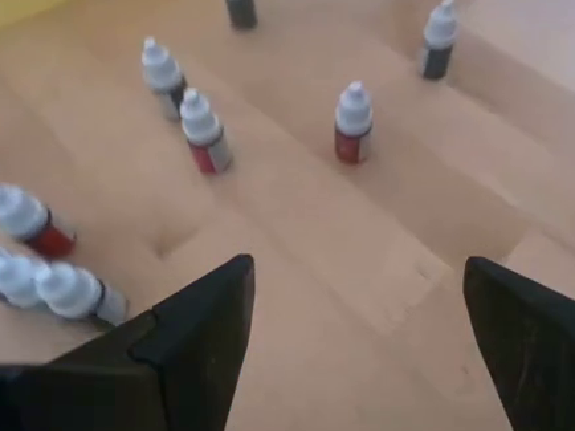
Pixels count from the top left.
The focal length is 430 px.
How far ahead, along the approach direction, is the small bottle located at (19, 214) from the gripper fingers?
6.4 cm.
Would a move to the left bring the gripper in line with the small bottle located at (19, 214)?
yes
